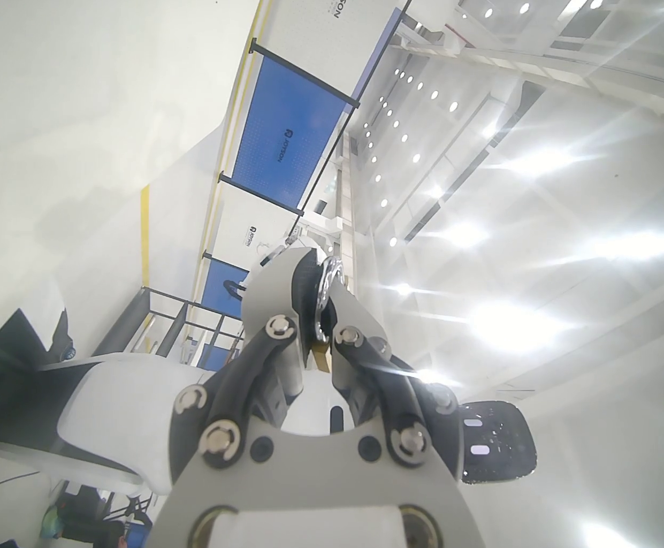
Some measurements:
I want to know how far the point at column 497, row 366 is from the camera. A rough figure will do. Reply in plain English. The point at column 497, row 366 appears at a camera distance of 452 cm.
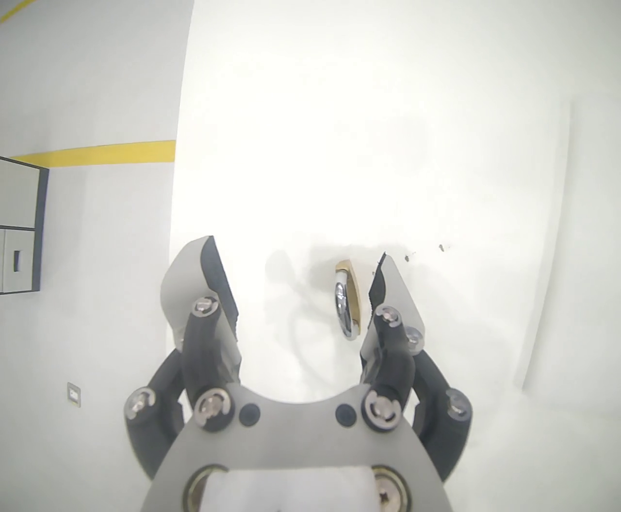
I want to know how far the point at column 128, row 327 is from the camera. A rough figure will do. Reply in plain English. The point at column 128, row 327 appears at a camera distance of 111 cm.
